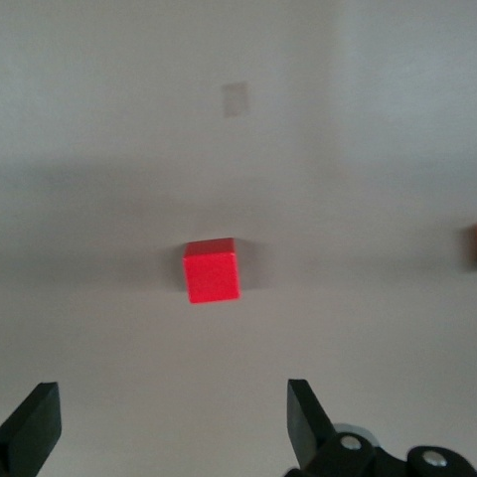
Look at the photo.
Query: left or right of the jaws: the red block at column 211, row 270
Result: right
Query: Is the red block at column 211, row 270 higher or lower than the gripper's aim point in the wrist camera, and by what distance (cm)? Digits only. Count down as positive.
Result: -1.9
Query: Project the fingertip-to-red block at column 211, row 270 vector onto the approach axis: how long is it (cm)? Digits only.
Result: 19.7
